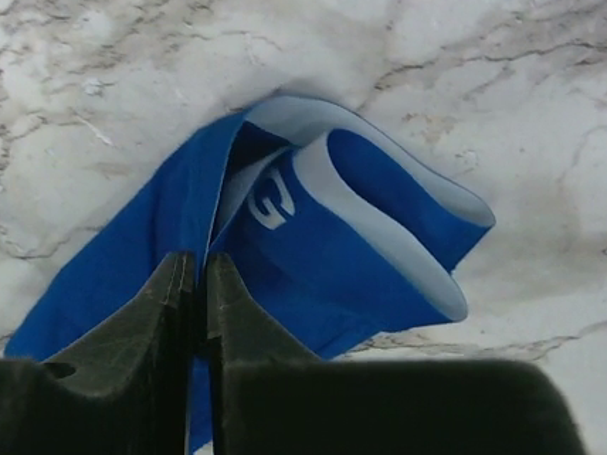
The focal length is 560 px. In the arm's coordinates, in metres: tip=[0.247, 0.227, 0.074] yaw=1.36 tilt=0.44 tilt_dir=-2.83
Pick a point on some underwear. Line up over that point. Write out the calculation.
Underwear: at (362, 236)
Spot straight below the gripper: (234, 198)
Error right in the picture ≈ 0.041 m
Error up in the picture ≈ -0.007 m
Picture right, in the arm's axes = (cos(yaw), sin(yaw)) = (cos(1.36), sin(1.36)) = (0.209, 0.978)
Picture up, in the arm's axes = (-sin(yaw), cos(yaw)) = (-0.978, 0.209)
Move = error right × picture right + error up × picture up = 0.041 × (0.209, 0.978) + (-0.007) × (-0.978, 0.209) = (0.015, 0.039) m
Goal = tip + move = (0.247, 0.227) + (0.015, 0.039) = (0.262, 0.266) m
Distance to move = √(0.015² + 0.039²) = 0.042 m
Lined up to begin with (within 0.02 m)? 0.042 ≥ 0.02, so no
